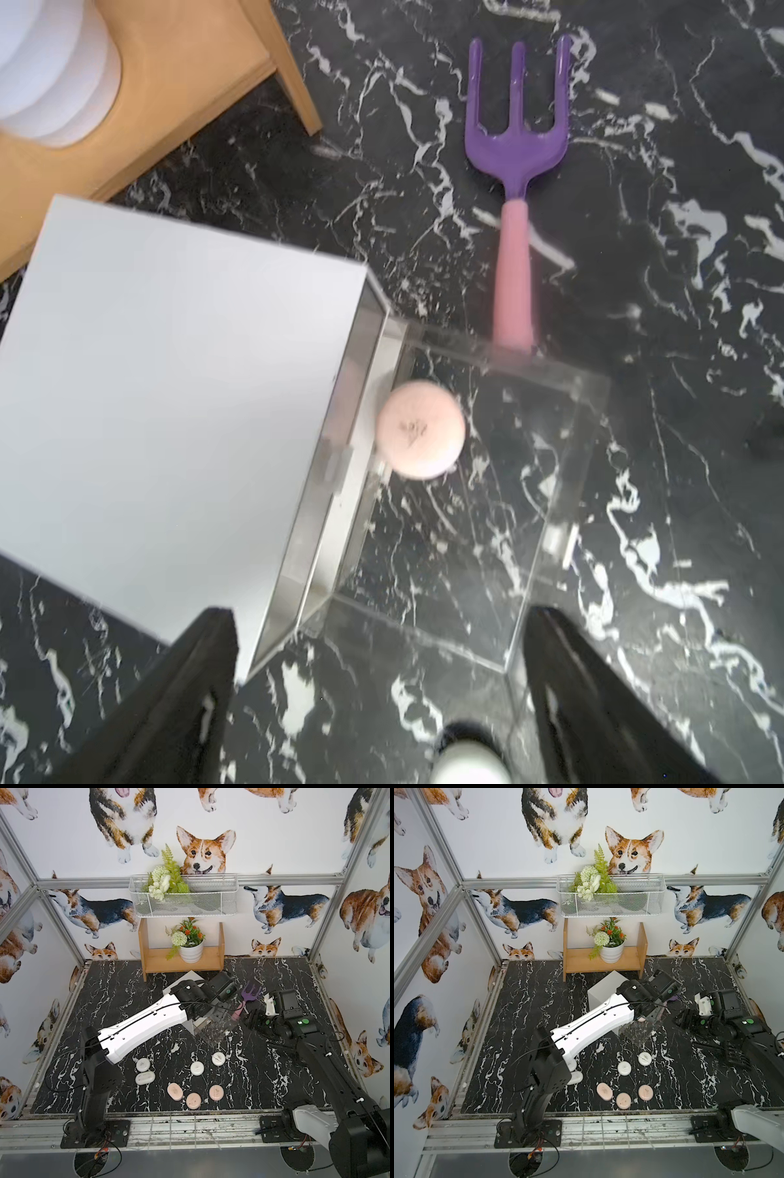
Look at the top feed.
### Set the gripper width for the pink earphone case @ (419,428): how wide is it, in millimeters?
49

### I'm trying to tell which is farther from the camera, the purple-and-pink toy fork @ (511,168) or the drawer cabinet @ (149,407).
purple-and-pink toy fork

